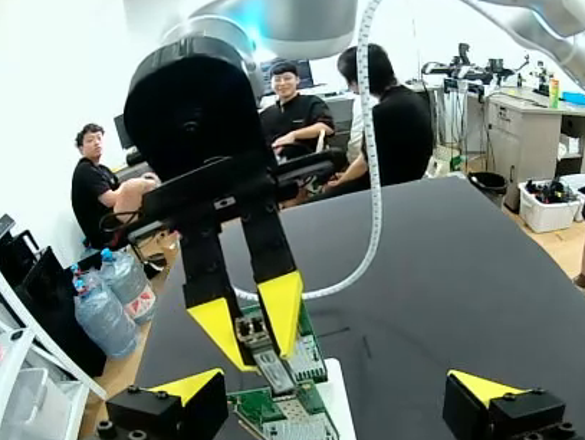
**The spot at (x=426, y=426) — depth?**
8.9 inches or so.

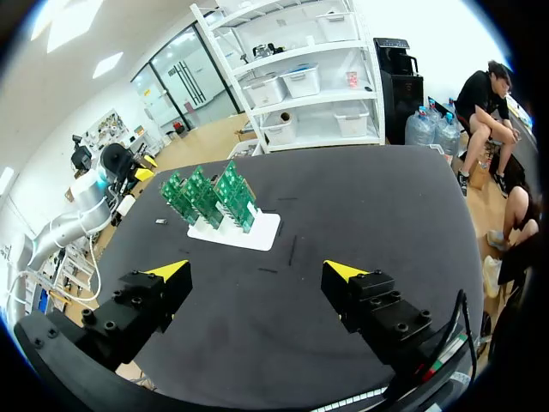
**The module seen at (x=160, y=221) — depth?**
19.9 inches or so.

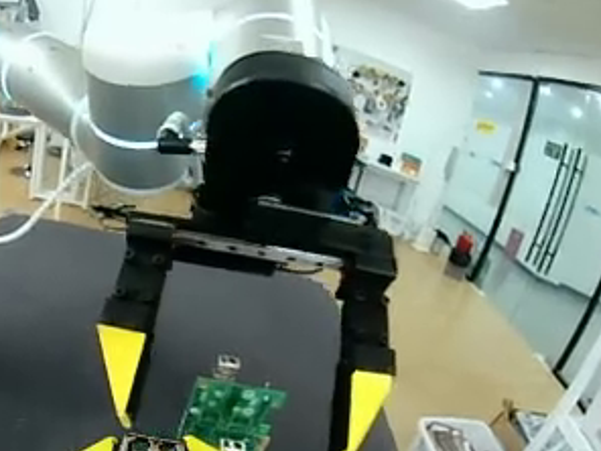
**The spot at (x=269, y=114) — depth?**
6.8 inches or so.

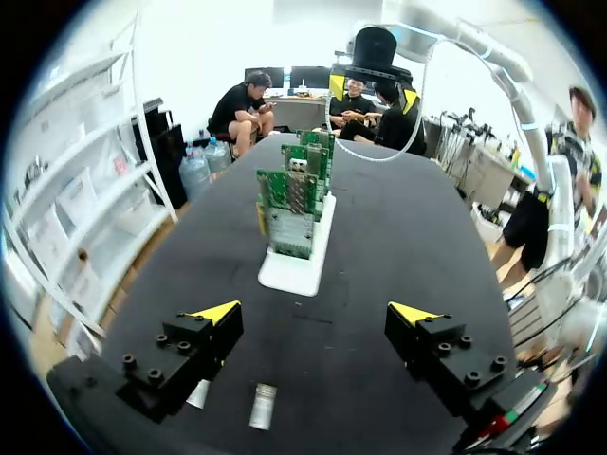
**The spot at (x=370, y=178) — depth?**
19.5 inches or so.

